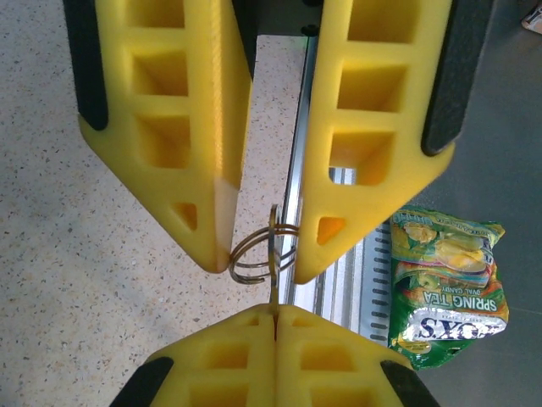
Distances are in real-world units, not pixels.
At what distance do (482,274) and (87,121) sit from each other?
14.35 inches

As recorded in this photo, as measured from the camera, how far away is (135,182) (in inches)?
2.48

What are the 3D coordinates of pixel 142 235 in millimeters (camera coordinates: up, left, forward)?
(-30, 118, 303)

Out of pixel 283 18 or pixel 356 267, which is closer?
pixel 283 18

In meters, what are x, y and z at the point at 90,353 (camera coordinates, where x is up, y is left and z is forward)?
(-0.122, 0.148, 0.266)

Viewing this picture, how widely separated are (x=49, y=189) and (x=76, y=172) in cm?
2.7

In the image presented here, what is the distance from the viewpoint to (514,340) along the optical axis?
36.0 centimetres

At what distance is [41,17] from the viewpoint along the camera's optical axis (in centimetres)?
34.3

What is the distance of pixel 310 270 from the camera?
0.219 ft

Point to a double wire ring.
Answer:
[248, 279]

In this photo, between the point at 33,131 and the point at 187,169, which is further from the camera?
the point at 33,131

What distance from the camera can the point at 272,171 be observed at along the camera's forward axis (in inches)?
13.84

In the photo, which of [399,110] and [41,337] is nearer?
[399,110]

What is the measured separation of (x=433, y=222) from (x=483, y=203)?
0.12 m

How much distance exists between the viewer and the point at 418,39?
0.05m

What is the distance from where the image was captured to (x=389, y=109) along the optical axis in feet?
0.20

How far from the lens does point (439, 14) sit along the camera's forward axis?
5.2cm

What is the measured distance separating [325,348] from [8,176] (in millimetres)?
334
